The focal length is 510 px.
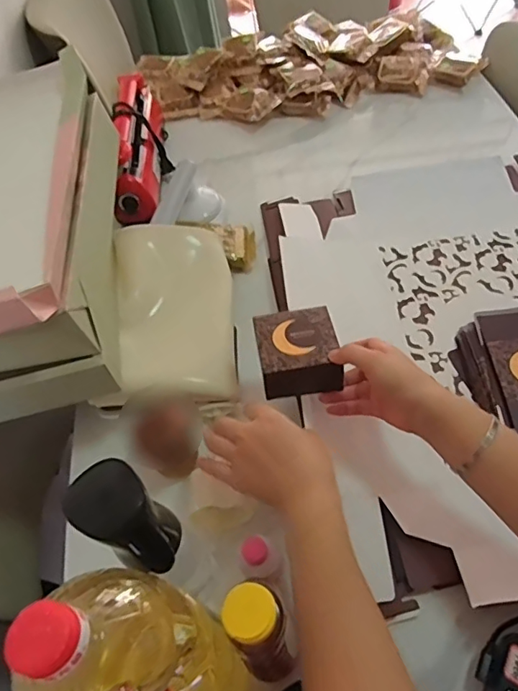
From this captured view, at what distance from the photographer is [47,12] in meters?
1.273

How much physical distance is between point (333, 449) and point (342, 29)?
999 mm

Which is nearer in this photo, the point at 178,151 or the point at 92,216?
the point at 92,216

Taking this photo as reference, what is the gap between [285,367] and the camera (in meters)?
0.522

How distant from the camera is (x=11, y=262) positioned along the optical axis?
912 mm

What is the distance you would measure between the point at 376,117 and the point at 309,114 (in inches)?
5.17

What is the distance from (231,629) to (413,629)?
0.678ft

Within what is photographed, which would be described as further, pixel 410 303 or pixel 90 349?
pixel 410 303

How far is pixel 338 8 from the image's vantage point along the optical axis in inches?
62.42

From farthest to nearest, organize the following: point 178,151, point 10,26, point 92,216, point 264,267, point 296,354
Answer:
point 10,26, point 178,151, point 264,267, point 92,216, point 296,354

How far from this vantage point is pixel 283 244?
0.725 m

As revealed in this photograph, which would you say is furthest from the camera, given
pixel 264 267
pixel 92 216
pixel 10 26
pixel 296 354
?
pixel 10 26

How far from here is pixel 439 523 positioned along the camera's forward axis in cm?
50.5

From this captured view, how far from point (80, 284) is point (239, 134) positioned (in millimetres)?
579

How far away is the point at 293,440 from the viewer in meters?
0.456

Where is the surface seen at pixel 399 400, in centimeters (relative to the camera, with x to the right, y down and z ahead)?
(13.1, 5.2, 46.5)

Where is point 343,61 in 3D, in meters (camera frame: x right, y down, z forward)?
(0.174, -0.574, 1.032)

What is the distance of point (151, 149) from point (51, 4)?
683 mm

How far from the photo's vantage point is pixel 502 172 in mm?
785

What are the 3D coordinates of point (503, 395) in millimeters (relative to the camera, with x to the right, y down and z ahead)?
(270, 55, 541)

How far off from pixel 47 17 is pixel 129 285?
0.980 m

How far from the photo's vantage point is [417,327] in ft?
2.149

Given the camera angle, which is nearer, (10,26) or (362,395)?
(362,395)
